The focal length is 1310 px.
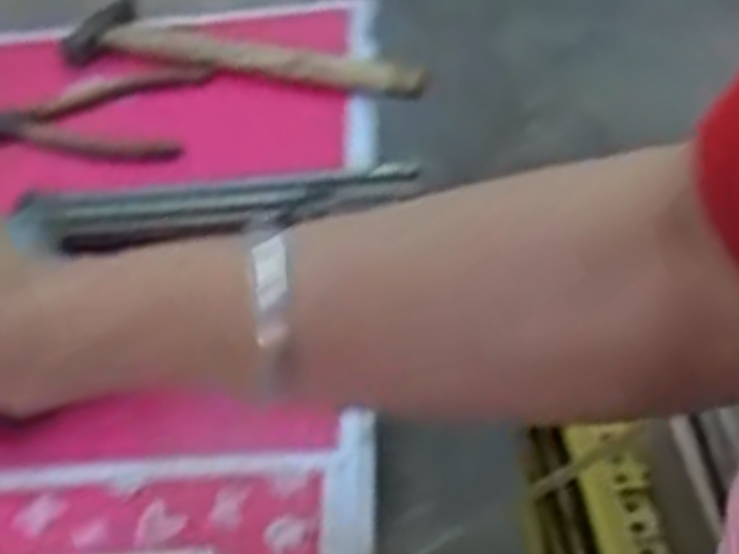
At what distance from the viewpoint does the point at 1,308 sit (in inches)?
16.12

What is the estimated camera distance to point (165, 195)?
673mm

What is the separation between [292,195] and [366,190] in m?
0.038

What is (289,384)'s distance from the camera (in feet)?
1.408

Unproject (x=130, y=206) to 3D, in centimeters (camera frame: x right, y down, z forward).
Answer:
(-12.5, -3.7, 67.4)

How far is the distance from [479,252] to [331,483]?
0.542 ft

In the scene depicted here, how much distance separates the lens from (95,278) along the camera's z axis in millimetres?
425

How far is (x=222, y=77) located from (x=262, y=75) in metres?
0.025

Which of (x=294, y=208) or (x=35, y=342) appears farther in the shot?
(x=294, y=208)

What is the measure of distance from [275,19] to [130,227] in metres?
0.277

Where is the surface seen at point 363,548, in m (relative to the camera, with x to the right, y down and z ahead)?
(-0.003, 0.107, 0.519)

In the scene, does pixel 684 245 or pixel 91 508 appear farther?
pixel 91 508

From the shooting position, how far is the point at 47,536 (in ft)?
1.782

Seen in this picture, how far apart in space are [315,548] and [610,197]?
194 millimetres

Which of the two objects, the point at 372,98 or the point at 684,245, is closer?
the point at 684,245

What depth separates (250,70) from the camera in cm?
81.6

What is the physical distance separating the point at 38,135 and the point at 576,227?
1.496ft

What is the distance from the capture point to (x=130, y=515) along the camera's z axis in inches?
21.57

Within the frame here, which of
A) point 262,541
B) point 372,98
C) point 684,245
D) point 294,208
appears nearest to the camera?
point 684,245

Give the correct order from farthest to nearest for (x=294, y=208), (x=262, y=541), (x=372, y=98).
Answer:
(x=372, y=98)
(x=294, y=208)
(x=262, y=541)

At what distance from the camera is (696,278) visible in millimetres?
399

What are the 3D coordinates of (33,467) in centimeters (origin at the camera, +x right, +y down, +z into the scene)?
(-14.7, 8.3, 56.6)

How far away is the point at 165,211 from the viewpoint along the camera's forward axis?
666 mm
